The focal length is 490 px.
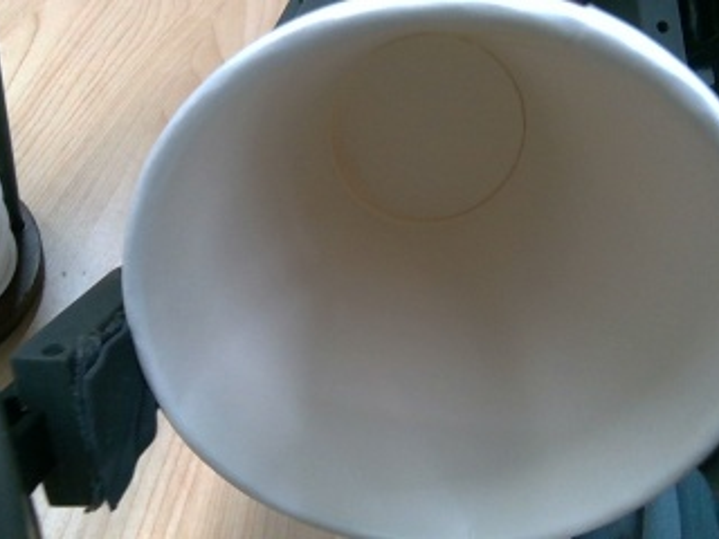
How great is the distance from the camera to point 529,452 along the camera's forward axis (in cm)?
7.5

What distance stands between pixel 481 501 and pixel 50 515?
0.165m

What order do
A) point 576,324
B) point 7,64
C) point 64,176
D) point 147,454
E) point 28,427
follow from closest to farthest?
1. point 28,427
2. point 576,324
3. point 147,454
4. point 64,176
5. point 7,64

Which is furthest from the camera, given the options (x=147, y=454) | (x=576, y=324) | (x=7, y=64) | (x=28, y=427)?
(x=7, y=64)

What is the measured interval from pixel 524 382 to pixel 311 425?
0.036 meters

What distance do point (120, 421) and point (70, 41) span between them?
316 millimetres

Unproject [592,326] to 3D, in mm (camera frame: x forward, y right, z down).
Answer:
(76, 36, 9)

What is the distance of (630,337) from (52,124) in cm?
28.8

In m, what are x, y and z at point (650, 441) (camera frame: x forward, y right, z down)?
(0.066, 0.039, 0.023)

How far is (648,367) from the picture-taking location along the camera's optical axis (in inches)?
2.69

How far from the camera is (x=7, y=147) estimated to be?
17.2cm

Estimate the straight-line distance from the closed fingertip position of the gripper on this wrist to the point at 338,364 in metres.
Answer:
0.030

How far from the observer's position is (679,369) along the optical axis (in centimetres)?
6.5

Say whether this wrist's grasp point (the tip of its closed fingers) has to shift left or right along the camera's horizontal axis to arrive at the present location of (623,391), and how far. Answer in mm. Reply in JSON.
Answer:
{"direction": "right", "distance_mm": 32}

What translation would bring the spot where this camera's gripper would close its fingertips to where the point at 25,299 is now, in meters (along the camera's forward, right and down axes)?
(0.081, -0.142, 0.010)

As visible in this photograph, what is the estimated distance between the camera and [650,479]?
6.4 cm

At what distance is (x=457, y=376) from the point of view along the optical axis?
0.287 ft

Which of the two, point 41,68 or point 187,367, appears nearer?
point 187,367

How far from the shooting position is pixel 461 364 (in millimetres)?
88

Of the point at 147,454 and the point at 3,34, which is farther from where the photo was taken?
the point at 3,34

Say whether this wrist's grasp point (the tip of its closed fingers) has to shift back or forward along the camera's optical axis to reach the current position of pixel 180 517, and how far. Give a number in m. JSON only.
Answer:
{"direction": "forward", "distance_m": 0.068}

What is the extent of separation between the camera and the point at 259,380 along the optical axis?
0.078 metres

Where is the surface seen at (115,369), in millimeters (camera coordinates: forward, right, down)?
(63, -32, 13)

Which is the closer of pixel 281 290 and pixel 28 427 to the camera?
pixel 28 427

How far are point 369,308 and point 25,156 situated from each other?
232mm

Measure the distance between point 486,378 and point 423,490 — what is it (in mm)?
22

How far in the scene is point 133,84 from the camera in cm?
29.2
